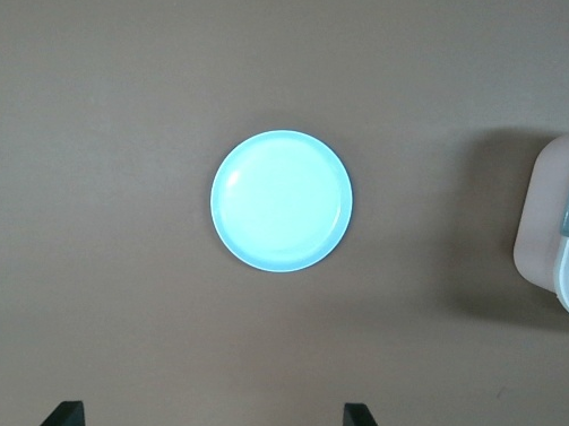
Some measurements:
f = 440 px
depth from camera for the light blue plate
59 cm
10 cm: is the light blue plate wider than that?
yep
